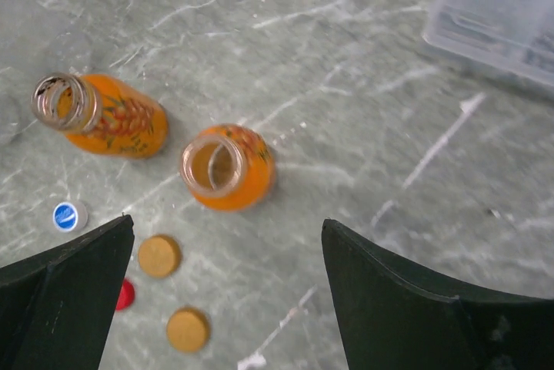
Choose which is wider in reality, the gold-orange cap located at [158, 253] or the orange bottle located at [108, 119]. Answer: the orange bottle
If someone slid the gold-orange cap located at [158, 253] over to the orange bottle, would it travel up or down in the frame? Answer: up
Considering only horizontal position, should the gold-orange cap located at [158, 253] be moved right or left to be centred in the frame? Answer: right
